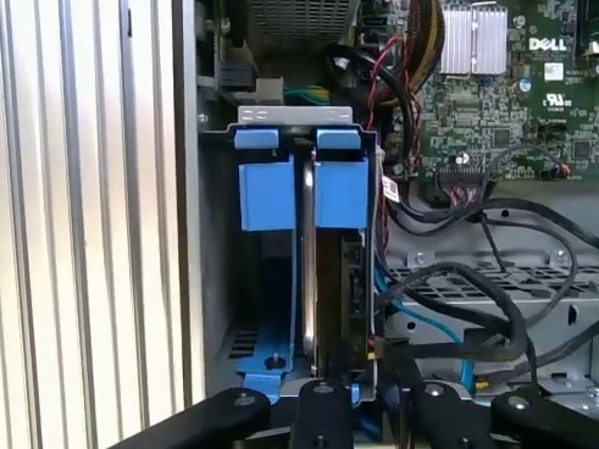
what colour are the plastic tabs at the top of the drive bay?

the tabs are blue.

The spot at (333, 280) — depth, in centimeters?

The spot at (333, 280) lies at roughly 20.1 centimetres from the camera.

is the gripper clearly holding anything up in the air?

no, nothing lifted

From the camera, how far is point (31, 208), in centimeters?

The distance from the camera to point (31, 208) is 34.2 centimetres.

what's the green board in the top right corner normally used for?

connecting and running the computer's parts

